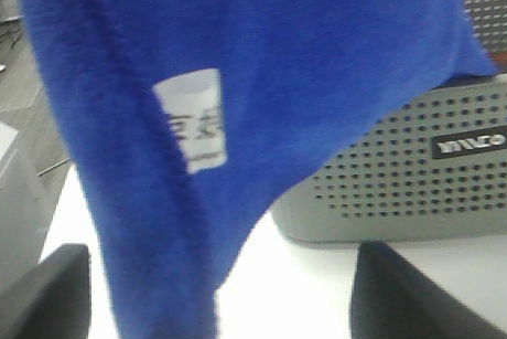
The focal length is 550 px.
Query: Give me the side offset to the perforated box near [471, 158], measured from the fingertips. Use centimetres. Round it. Return JSON. Count right as positive.
Result: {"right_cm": 20}
Query: Suppose you drive the end effector forward by 60 cm. Would you still come up short of the perforated box? Return JSON.
Result: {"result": false}
